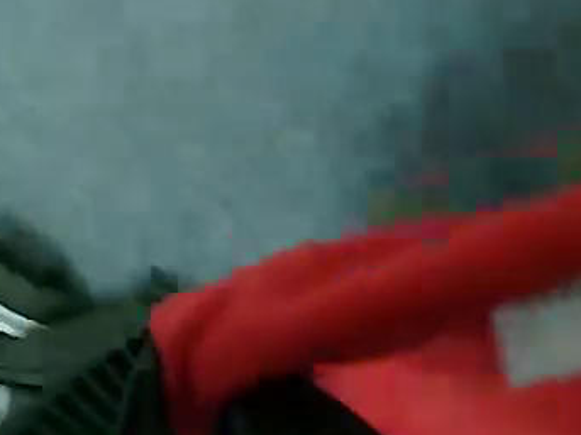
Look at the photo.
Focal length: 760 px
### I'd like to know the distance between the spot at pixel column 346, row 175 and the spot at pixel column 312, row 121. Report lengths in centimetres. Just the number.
3.1

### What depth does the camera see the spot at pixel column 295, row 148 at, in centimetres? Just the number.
34.5

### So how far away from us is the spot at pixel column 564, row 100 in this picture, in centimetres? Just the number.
31.5

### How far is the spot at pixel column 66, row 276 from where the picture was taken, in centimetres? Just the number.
36.6

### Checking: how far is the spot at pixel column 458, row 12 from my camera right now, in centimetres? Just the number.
33.8

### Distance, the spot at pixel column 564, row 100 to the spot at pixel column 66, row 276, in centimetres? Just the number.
23.6

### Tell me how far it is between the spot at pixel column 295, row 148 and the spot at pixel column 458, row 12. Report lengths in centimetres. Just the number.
9.1

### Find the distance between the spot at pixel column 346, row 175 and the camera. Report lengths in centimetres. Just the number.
33.5

